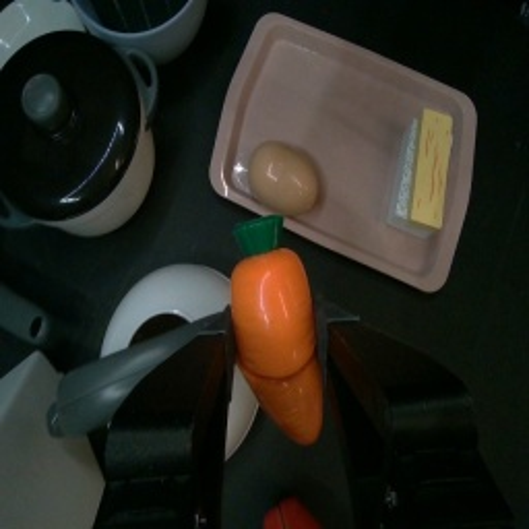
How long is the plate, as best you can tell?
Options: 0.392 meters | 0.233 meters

0.233 meters

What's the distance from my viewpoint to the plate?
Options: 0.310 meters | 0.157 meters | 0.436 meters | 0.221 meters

0.310 meters

